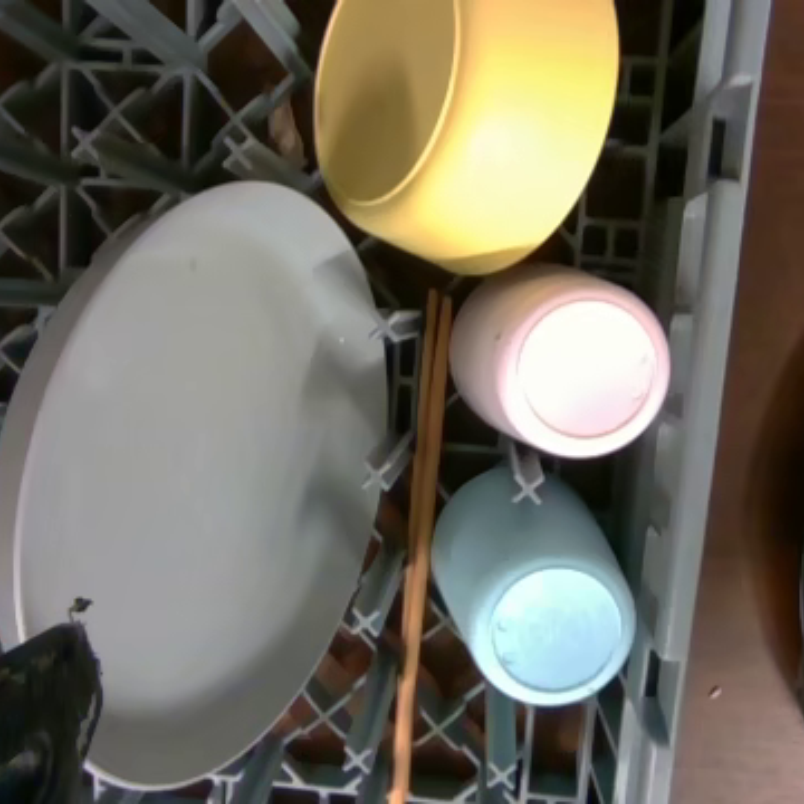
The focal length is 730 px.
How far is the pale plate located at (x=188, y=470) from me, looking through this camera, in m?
approx. 0.233 m
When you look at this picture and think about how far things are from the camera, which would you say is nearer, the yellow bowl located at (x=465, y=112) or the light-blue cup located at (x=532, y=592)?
the yellow bowl
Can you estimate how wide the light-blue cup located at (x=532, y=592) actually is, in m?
approx. 0.059 m
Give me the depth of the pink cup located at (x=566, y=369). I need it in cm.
approx. 23.0 cm
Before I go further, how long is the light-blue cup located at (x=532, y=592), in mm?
approx. 90 mm
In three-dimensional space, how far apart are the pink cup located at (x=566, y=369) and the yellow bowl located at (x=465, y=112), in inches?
approx. 3.2 in
